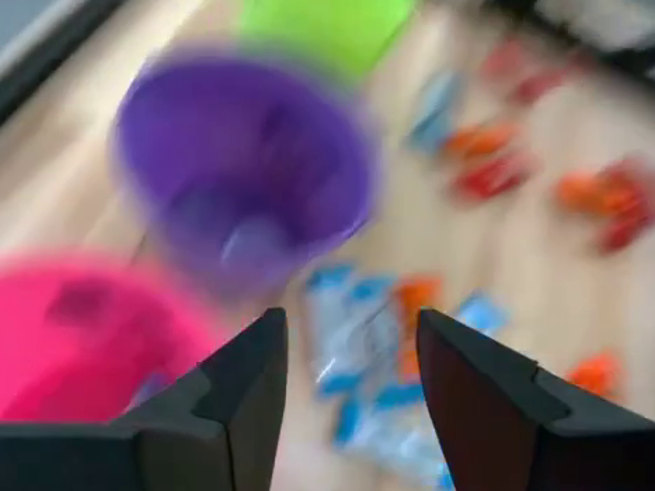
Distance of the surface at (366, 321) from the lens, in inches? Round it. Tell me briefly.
The surface at (366, 321) has a depth from the camera of 14 in.
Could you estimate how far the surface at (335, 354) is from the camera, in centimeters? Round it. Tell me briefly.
Seen from the camera, the surface at (335, 354) lies at a depth of 33 cm.
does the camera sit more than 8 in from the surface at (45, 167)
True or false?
true
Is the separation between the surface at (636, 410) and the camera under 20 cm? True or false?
false
